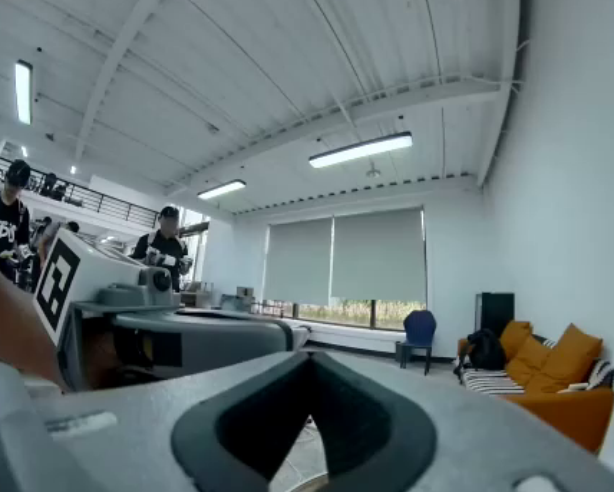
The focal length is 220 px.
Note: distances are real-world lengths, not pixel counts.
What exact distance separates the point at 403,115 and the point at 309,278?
3225 mm

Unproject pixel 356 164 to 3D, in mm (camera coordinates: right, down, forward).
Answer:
(747, -1243, 3107)

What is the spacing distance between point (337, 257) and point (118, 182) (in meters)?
4.333

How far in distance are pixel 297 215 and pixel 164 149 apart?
2.818 metres

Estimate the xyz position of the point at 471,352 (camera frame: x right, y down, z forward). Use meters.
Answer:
(1.545, 1.014, 1.624)

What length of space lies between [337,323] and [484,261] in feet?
8.939

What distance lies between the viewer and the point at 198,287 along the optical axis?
520.3cm

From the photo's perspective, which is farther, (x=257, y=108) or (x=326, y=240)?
(x=326, y=240)

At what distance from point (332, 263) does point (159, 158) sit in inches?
139.05

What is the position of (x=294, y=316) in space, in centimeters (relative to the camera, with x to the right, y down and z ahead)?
(-25.8, 147.1, 440.1)

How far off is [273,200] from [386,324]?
3340 millimetres

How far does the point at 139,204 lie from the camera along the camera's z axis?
4.537 m

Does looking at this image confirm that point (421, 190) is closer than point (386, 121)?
No

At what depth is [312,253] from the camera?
14.256 feet

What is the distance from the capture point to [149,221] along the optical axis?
4.650m

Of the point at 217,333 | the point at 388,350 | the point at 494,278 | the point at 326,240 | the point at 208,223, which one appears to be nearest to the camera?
the point at 217,333

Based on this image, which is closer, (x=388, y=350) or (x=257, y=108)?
(x=257, y=108)

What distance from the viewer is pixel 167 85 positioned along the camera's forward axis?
5.536ft

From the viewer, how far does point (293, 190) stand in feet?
13.358

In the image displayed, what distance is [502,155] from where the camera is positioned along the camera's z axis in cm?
196.1

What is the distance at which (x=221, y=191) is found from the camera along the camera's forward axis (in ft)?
11.233

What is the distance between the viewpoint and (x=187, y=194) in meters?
4.252

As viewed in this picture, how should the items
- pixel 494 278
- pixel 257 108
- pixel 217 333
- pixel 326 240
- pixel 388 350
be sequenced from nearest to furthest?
pixel 217 333 → pixel 257 108 → pixel 494 278 → pixel 388 350 → pixel 326 240
